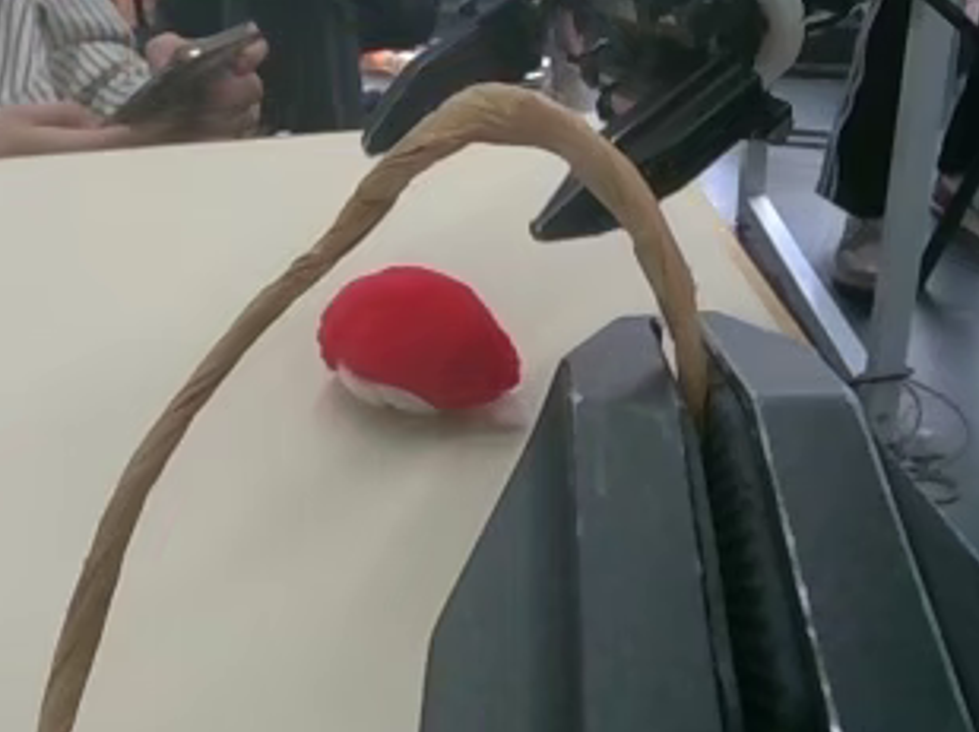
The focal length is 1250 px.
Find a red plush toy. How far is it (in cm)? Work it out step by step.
Pixel: (403, 334)
Endpoints: (321, 339), (508, 339)
Size in the image = 508 - 321 = 187 px
True size ≈ 6.4 cm
Distance from the camera = focal length × true size / size in the image = 1250 × 6.4 / 187 = 42.8 cm
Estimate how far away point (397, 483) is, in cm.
37.9
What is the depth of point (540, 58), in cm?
38.9
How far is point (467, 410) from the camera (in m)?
0.41
